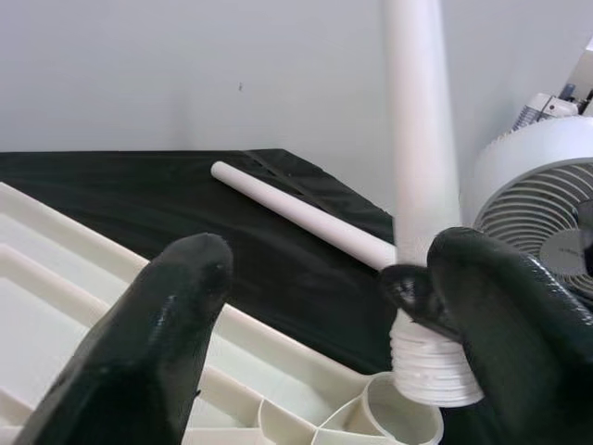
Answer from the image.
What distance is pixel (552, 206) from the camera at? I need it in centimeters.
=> 45.0 cm
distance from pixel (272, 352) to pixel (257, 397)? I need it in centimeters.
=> 4.7 cm
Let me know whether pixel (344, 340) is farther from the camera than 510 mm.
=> no
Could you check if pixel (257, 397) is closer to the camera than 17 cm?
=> no
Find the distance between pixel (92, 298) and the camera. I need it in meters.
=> 0.269 m
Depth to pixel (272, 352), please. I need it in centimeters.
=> 28.7 cm
